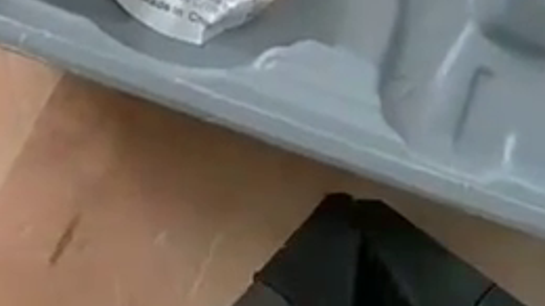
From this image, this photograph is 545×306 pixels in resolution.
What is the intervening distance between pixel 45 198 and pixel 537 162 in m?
0.075

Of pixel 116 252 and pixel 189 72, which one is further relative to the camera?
pixel 116 252

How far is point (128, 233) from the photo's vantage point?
0.345 feet

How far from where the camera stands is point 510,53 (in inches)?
4.14

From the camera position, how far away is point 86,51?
78 mm

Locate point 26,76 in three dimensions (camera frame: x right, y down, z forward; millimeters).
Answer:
(-37, -12, 102)

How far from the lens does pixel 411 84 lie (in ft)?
0.332

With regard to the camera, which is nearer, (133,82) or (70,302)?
(133,82)

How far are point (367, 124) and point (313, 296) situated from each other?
0.027m

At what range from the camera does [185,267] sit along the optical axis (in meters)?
0.107

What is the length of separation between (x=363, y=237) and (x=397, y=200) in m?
0.022

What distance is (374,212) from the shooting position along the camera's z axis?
0.327 ft

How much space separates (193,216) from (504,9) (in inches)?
2.26

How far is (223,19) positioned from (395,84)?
28 millimetres

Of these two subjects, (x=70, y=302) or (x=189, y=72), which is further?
(x=70, y=302)

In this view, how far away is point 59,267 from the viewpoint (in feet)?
0.339

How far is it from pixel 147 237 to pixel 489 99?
5.7 centimetres

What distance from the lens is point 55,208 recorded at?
0.103m

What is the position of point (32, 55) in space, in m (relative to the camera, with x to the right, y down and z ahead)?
(-0.028, -0.011, 0.078)

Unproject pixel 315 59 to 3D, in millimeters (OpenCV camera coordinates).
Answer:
(6, -13, 91)

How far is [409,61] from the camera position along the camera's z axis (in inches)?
4.00
